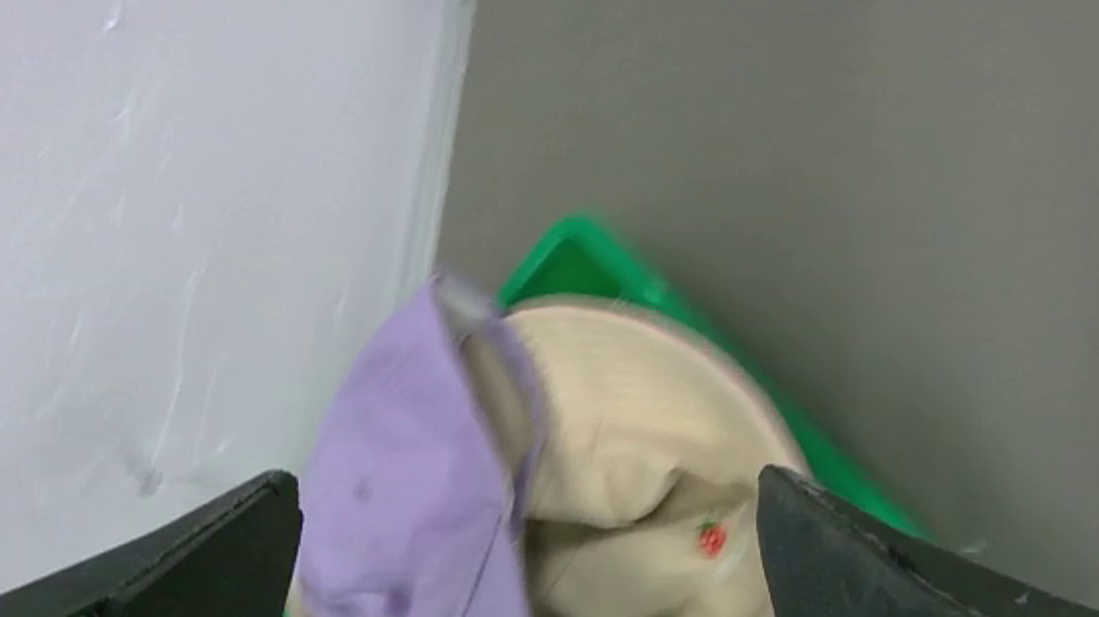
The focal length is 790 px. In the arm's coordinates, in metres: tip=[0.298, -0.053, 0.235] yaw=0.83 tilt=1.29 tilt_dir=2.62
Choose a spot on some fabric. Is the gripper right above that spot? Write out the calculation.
Fabric: at (410, 603)
Going straight down, the gripper lands at: (856, 580)
Gap right in the picture ≈ -0.145 m
Gap up in the picture ≈ -0.008 m
Picture right, in the arm's axes = (cos(yaw), sin(yaw)) = (cos(0.83), sin(0.83)) = (0.675, 0.738)
Picture up, in the arm's axes = (-sin(yaw), cos(yaw)) = (-0.738, 0.675)
Move = gap right × picture right + gap up × picture up = -0.145 × (0.675, 0.738) + (-0.008) × (-0.738, 0.675) = (-0.092, -0.112) m
New position = tip + move = (0.298, -0.053) + (-0.092, -0.112) = (0.206, -0.165) m
Distance to move = √((-0.092)² + (-0.112)²) = 0.145 m
Lined up (within 0.02 m)? 0.145 ≥ 0.02, so no
